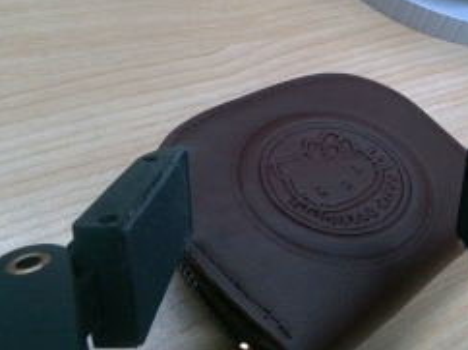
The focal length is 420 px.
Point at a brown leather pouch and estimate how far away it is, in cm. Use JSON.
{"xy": [327, 165], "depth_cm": 13.8}
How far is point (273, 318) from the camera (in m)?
0.102
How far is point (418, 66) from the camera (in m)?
0.236
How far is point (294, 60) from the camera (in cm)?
22.0
